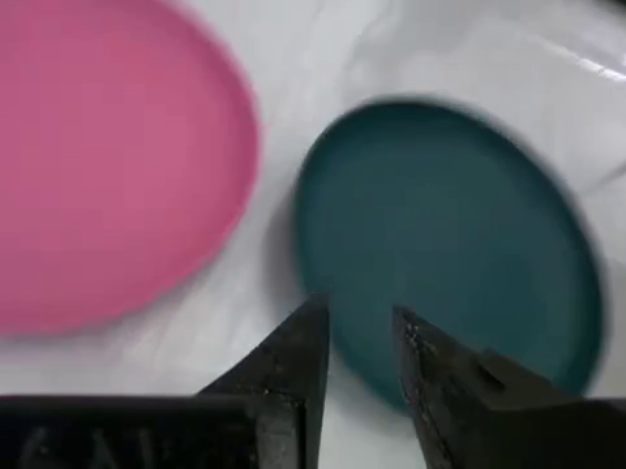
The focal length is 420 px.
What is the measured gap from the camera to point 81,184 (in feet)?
0.691

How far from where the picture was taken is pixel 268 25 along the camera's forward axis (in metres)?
0.292

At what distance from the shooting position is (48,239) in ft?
0.646

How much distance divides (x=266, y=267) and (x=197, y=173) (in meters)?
0.064

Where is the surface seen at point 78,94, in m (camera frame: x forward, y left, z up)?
(0.227, 0.127, 0.076)

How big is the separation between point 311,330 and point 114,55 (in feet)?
0.759

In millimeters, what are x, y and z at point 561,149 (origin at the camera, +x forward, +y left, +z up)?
(336, -200, 69)

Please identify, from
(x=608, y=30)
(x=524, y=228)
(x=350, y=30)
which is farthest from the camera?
(x=608, y=30)

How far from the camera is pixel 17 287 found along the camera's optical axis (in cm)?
18.4

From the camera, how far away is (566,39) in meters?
0.402

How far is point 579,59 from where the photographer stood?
1.300 ft

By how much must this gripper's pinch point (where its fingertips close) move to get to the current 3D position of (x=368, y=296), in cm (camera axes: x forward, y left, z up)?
(11.7, -1.9, -1.4)

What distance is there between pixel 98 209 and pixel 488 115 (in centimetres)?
28.1

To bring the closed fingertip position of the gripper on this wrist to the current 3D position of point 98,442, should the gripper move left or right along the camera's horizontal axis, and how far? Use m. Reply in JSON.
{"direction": "left", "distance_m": 0.030}

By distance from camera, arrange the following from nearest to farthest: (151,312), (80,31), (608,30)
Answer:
(151,312)
(80,31)
(608,30)

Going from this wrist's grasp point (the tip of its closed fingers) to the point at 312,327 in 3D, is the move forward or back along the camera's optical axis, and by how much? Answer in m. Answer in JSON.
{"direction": "back", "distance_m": 0.025}

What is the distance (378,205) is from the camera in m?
0.251

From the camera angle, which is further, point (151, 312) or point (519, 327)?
point (519, 327)

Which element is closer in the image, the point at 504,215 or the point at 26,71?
the point at 26,71

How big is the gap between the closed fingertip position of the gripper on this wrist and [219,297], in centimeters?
11.9

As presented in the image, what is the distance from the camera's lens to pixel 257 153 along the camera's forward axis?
8.94 inches

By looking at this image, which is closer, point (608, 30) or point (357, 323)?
point (357, 323)

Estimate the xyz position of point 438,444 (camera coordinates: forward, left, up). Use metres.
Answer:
(0.074, -0.022, -0.037)

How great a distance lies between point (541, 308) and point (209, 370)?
196 millimetres

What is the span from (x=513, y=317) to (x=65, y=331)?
237 mm

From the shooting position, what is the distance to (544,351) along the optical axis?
0.239 meters

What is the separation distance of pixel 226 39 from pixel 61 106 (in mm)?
111
